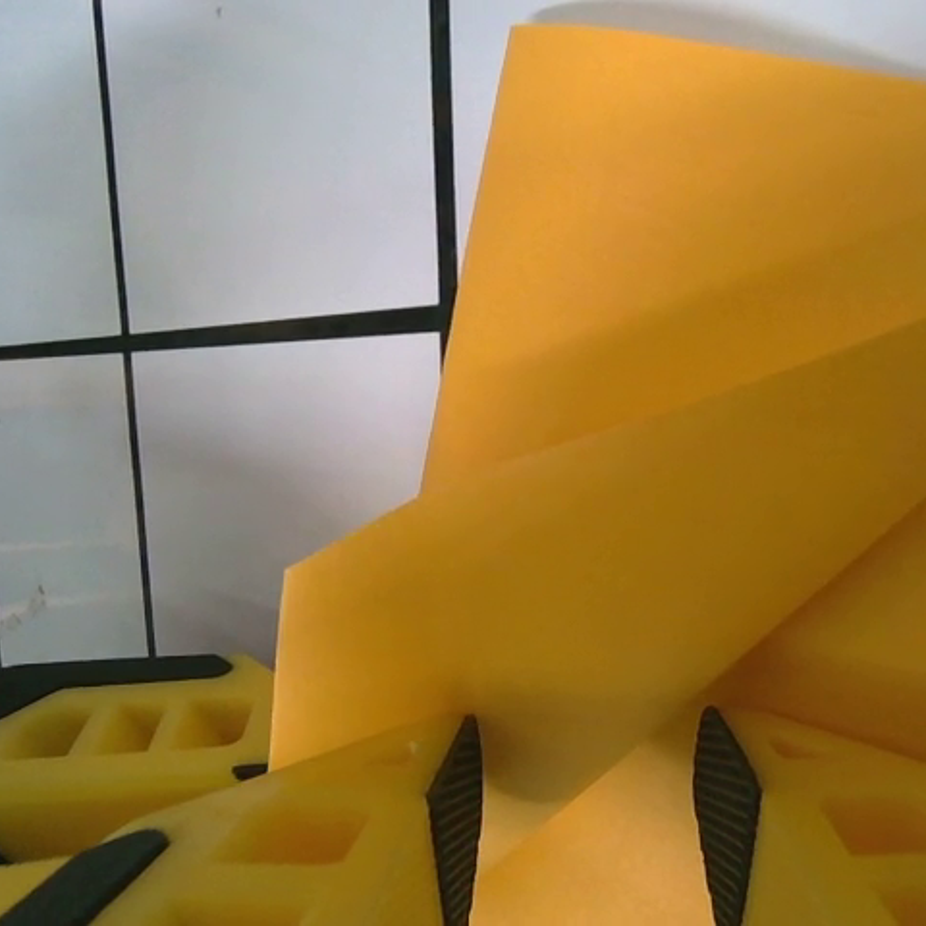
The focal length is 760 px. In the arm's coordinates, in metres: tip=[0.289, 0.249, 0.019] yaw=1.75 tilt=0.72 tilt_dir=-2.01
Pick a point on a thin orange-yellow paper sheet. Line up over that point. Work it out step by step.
Thin orange-yellow paper sheet: at (801, 367)
Spot straight below the gripper: (593, 752)
Gap right in the image ~ 0.026 m
Gap up in the image ~ 0.045 m
Image right, in the arm's axes = (cos(yaw), sin(yaw)) = (cos(1.75), sin(1.75)) = (-0.178, 0.984)
Image up, in the arm's axes = (-sin(yaw), cos(yaw)) = (-0.984, -0.178)
Move = gap right * image right + gap up * image up = 0.026 * (-0.178, 0.984) + 0.045 * (-0.984, -0.178) = (-0.049, 0.018) m
Target = tip + move = (0.289, 0.249) + (-0.049, 0.018) = (0.240, 0.267) m
Length of the move = sqrt((-0.049)**2 + 0.018**2) = 0.052 m
Already lined up (within 0.02 m)? 0.052 >= 0.02, so no
